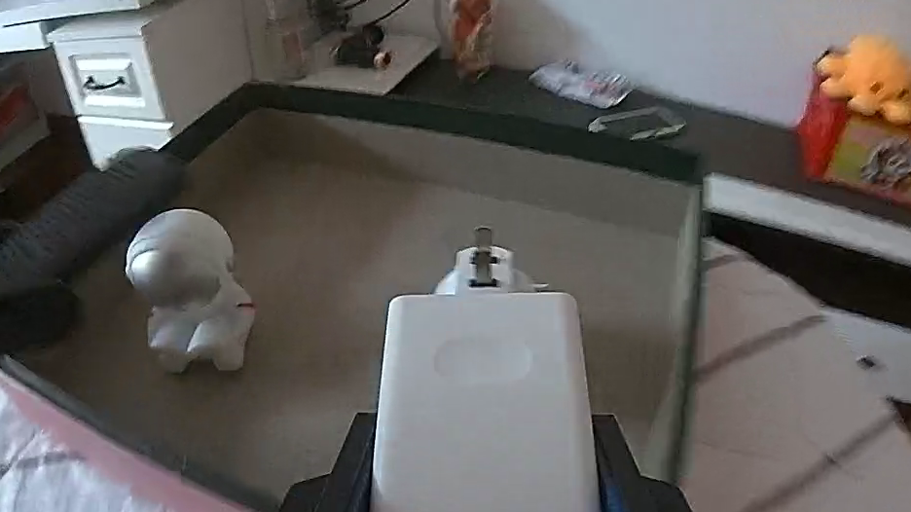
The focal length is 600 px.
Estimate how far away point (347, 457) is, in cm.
9.7
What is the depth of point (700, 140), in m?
1.038
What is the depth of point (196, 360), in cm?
25.2
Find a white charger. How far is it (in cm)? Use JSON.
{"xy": [484, 442], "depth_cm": 9.8}
